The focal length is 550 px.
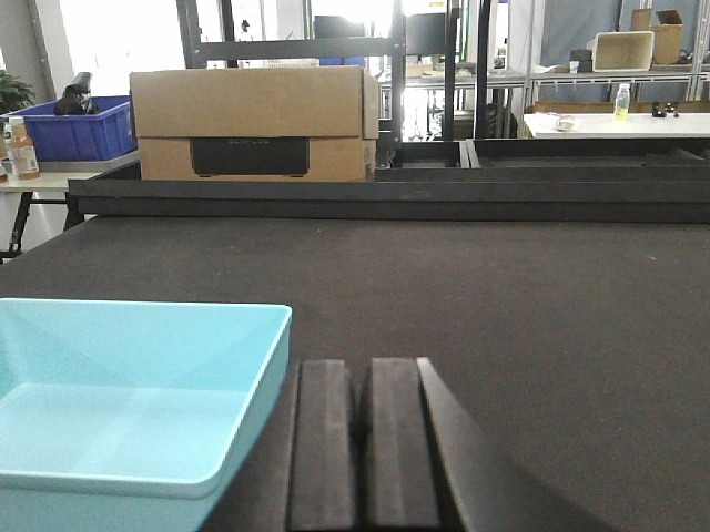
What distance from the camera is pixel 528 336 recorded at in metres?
0.641

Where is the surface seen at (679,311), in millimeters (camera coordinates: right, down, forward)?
(399, 78, 679)

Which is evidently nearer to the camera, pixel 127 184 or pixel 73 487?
pixel 73 487

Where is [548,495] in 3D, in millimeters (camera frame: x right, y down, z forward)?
(26, 33, 75)

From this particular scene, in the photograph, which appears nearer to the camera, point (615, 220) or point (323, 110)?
point (615, 220)

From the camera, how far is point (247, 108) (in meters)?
1.200

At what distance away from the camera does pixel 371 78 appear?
46.91 inches

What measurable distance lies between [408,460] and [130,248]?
0.970m

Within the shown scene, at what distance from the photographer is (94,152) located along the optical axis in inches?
76.95

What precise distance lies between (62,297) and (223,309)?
39.5 cm

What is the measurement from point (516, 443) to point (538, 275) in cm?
35.4

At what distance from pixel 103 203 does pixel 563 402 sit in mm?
940

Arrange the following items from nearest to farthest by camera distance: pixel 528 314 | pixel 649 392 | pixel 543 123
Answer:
pixel 649 392, pixel 528 314, pixel 543 123

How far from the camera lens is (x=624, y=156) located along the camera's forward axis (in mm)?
1749

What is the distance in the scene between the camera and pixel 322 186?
1009 mm

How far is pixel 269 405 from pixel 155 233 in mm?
674

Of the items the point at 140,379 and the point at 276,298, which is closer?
the point at 140,379

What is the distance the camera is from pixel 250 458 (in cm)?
8.6

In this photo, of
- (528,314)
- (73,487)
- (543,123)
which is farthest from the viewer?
(543,123)

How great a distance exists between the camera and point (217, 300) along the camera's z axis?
755 millimetres

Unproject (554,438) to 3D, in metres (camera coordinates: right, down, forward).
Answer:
(0.174, 0.165, 0.481)

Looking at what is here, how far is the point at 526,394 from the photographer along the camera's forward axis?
1.772ft

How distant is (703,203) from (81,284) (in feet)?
3.362
